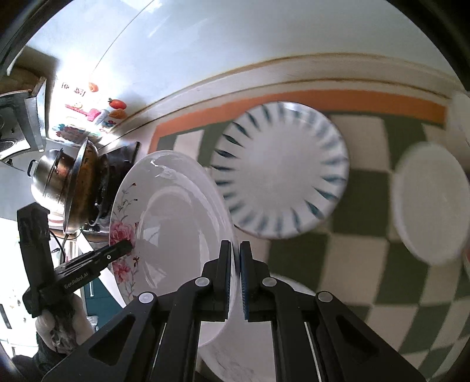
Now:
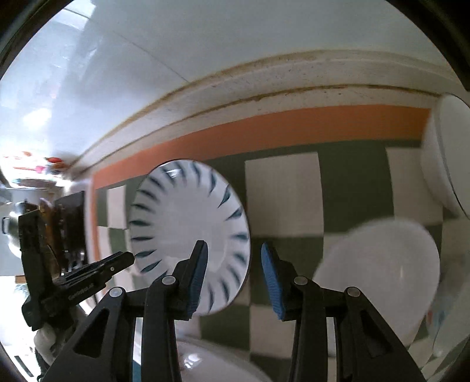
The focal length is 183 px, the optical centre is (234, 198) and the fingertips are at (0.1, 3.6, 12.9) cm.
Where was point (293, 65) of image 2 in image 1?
[365, 62]
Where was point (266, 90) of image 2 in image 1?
[344, 75]
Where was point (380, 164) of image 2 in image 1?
[419, 134]
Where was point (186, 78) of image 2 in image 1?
[294, 50]
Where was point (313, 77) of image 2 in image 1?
[377, 72]
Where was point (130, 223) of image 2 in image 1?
[216, 153]
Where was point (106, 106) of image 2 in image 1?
[213, 53]
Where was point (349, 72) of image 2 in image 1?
[399, 74]
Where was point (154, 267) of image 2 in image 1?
[230, 196]
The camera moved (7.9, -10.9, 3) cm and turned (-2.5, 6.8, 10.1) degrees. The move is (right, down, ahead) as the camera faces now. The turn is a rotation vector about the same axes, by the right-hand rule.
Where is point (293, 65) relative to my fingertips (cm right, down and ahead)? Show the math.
Same point in image 1: (365, 62)
Lens distortion: too large to triangulate
Estimated depth ~ 13.8 cm
Right of the camera ~ 5.7 cm
Down from the camera ~ -13.1 cm
From the fingertips = (right, down, depth) - fingertips = (5.7, -13.1, 13.8) - (0.1, 3.6, 12.9) = (5.6, -16.7, 0.9) cm
Would closing now pinch that exact spot? no
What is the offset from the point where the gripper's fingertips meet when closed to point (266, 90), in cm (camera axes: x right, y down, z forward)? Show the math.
Same point in image 1: (344, 75)
Lens distortion: too large to triangulate
Estimated depth ~ 17.7 cm
Right of the camera ~ 3.6 cm
Down from the camera ~ -12.1 cm
From the fingertips = (right, down, depth) - fingertips = (3.6, -12.1, 17.7) - (0.1, 3.6, 12.9) = (3.5, -15.7, 4.8) cm
Would closing now pinch that exact spot? no
